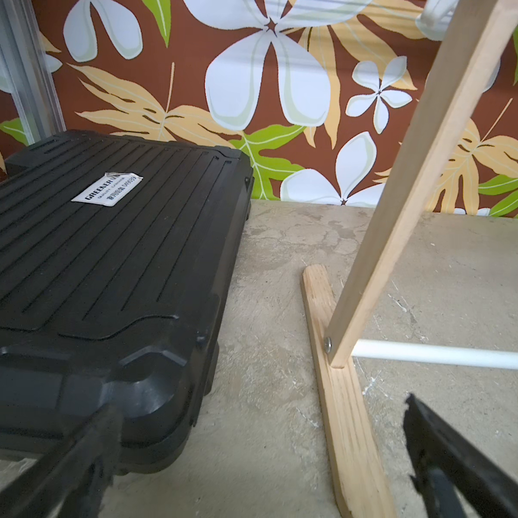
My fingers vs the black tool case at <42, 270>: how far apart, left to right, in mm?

left: 147

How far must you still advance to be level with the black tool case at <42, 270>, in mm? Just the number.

104

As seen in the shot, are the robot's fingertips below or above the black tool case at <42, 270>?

below

